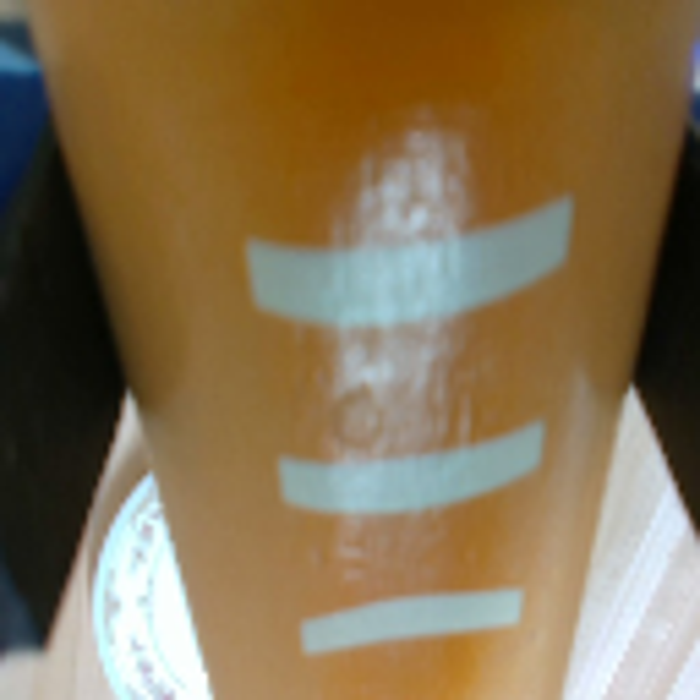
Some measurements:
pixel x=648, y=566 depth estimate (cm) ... 64.4
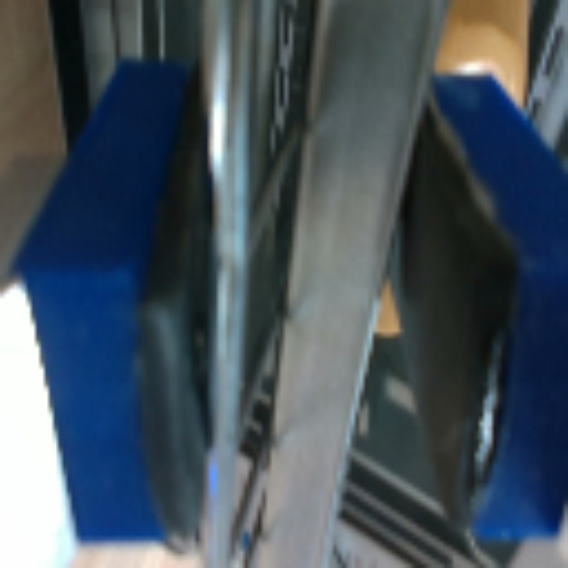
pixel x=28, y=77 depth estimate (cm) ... 18.2
